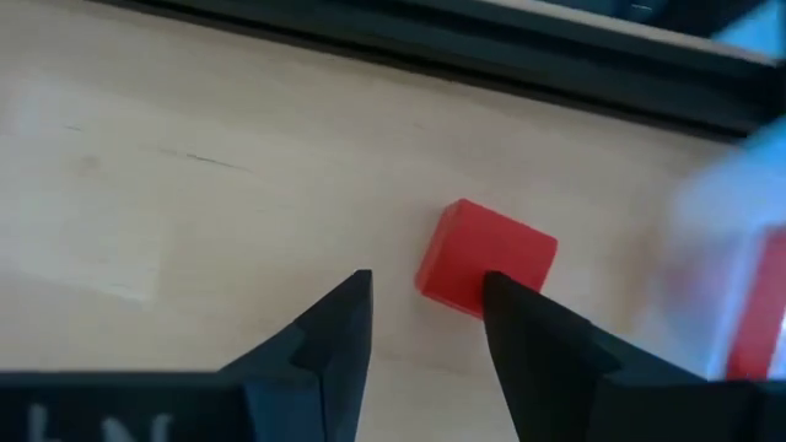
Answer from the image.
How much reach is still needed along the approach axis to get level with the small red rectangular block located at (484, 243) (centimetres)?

1.0 centimetres

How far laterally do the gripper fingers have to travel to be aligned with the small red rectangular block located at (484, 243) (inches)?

right: 0.6 inches

